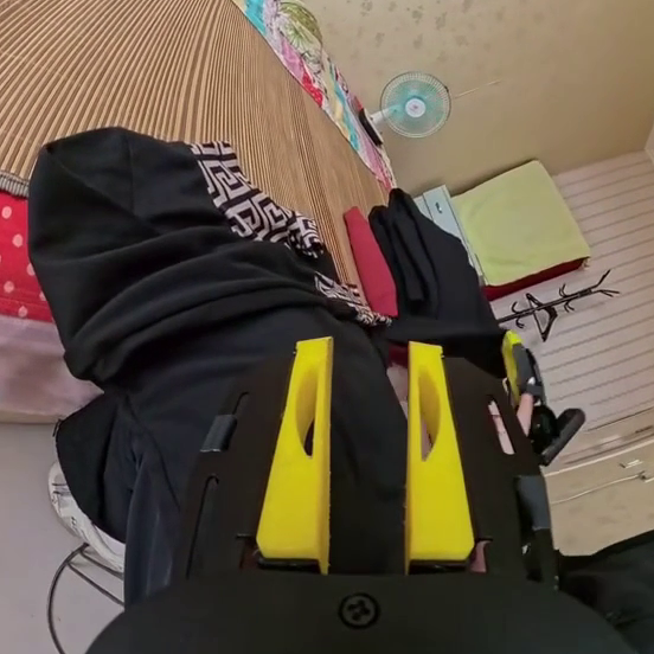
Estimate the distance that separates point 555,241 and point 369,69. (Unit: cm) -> Close to 175.8 centimeters.
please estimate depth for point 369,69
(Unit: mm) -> It's 1573 millimeters away.
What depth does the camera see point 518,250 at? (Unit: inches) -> It's about 87.0 inches away.
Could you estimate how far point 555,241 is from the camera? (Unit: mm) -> Roughly 2072 millimeters from the viewpoint.
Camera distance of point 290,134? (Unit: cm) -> Maybe 71.1 centimeters.
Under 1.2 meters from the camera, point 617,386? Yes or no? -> No
